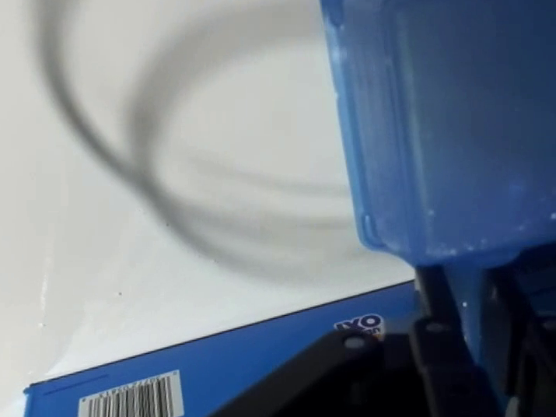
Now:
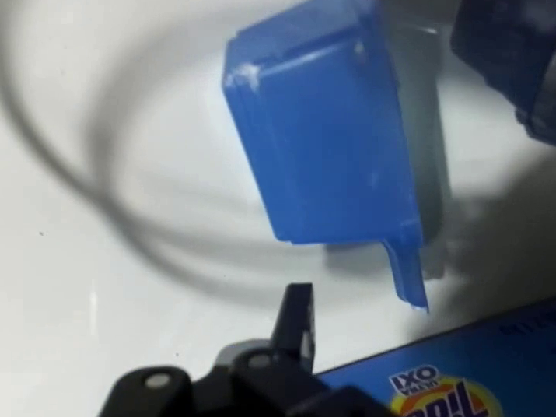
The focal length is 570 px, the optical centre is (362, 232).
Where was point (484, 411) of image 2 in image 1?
hidden
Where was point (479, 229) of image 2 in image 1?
hidden
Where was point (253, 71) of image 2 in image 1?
moved
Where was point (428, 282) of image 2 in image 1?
hidden
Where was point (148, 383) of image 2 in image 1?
on the gripper
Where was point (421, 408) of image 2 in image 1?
hidden
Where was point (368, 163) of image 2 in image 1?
moved
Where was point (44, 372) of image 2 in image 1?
out of view
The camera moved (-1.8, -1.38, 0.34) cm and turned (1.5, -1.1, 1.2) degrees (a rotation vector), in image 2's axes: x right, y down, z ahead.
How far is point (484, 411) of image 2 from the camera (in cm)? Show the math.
Match in image 1: hidden, so can't triangulate
Depth by eye ≈ 23.6 cm
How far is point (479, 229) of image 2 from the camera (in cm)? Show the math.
Match in image 1: hidden, so can't triangulate
Depth by eye ≈ 26.3 cm
